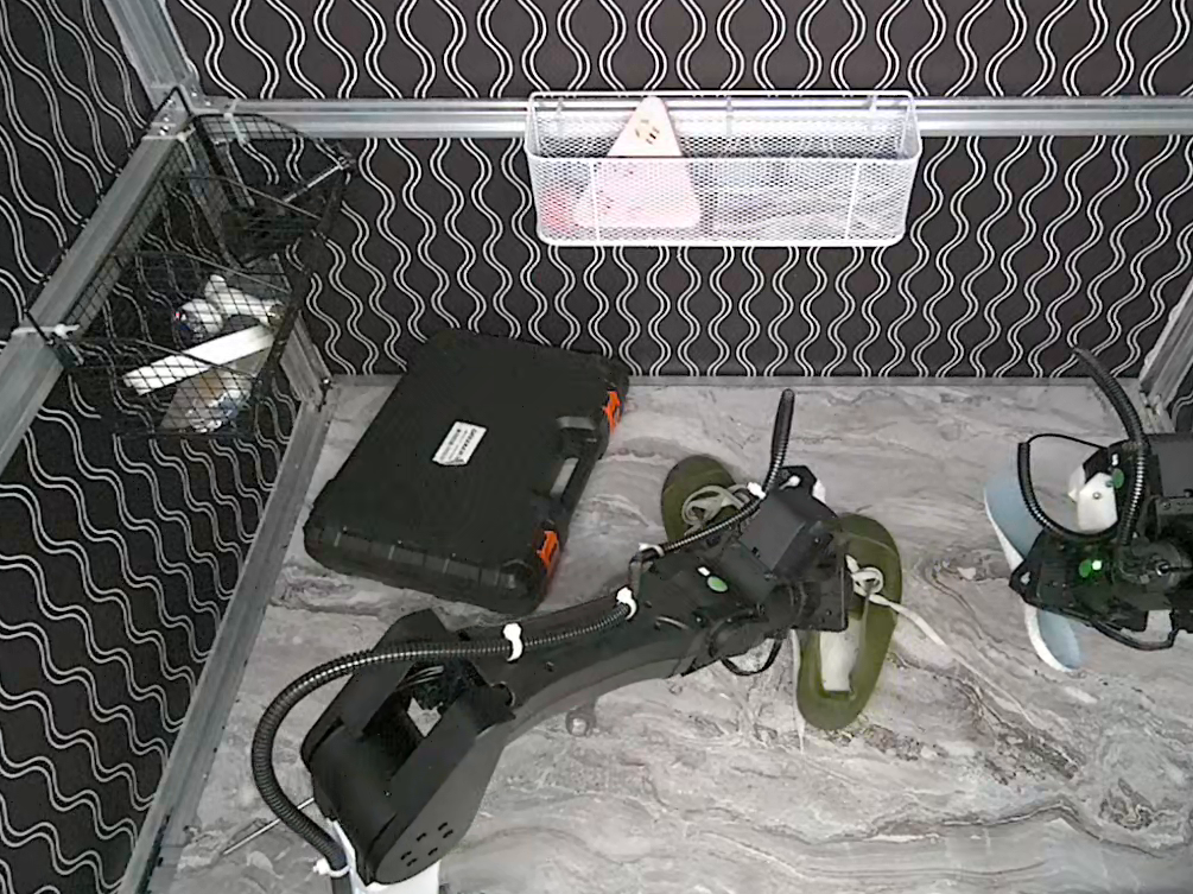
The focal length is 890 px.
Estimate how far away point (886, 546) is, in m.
1.029
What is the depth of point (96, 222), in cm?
80.8
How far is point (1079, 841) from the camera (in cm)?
85.1
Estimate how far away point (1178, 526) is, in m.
0.581
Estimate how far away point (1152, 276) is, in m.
1.134
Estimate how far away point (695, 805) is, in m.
0.873
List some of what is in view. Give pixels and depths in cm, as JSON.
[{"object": "white wire basket", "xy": [784, 184], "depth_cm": 96.6}, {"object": "black tool case", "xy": [457, 461], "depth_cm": 104.8}, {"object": "black wire basket", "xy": [182, 303], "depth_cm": 85.8}, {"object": "pink triangle card", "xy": [642, 179], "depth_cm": 91.3}, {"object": "white items in black basket", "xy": [223, 338], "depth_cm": 76.2}]
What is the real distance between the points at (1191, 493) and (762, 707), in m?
0.475
